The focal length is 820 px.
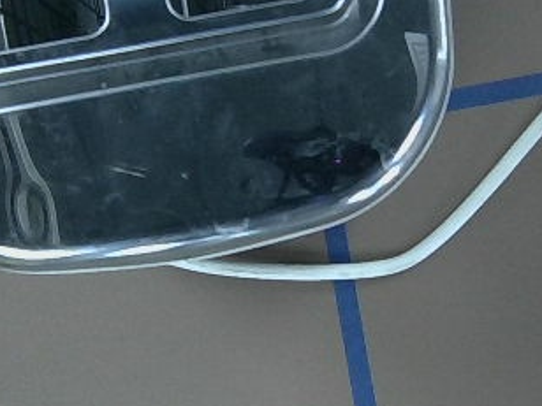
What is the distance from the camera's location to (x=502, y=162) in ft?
1.23

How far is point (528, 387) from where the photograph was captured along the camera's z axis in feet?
1.22

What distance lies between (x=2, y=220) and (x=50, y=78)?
0.124 ft

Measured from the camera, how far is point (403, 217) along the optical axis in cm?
38.0

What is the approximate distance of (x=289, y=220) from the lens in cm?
20.3

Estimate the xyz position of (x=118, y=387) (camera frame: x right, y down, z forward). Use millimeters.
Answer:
(-73, 88, 390)

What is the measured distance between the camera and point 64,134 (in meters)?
0.20

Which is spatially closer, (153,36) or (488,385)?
(153,36)

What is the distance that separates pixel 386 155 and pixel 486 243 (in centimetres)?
19.3

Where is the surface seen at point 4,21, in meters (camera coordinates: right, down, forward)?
(-0.077, -0.052, 0.240)

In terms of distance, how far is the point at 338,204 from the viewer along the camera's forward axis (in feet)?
0.66

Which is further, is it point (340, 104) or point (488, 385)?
point (488, 385)

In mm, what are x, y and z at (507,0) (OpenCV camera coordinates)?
(110, -94, 378)

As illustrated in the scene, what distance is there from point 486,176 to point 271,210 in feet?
0.66

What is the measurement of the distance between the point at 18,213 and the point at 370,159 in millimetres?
89

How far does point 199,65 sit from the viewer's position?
0.664 feet

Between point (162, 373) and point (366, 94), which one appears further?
point (162, 373)

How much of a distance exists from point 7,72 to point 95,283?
0.20 metres

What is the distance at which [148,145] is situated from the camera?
0.20 m

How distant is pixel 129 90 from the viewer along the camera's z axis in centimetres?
20.3

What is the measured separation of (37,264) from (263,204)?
6.1 centimetres
